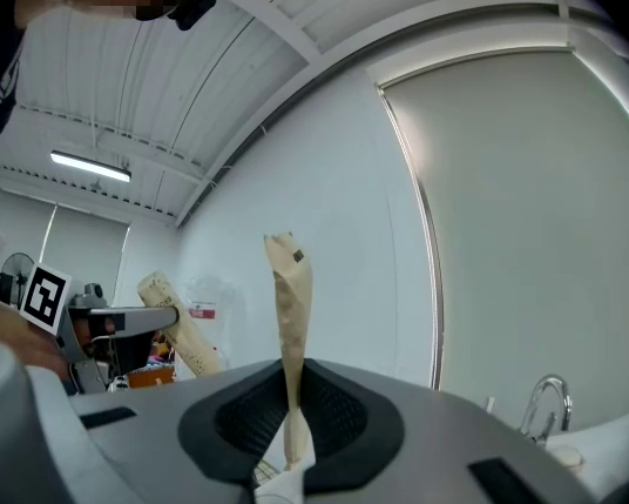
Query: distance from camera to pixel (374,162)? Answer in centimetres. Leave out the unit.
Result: 67.0
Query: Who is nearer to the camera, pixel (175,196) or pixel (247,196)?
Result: pixel (247,196)
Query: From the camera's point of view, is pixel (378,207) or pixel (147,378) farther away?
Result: pixel (147,378)
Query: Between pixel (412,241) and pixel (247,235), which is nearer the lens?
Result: pixel (412,241)
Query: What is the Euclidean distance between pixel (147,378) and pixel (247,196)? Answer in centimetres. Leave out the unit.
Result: 184.7
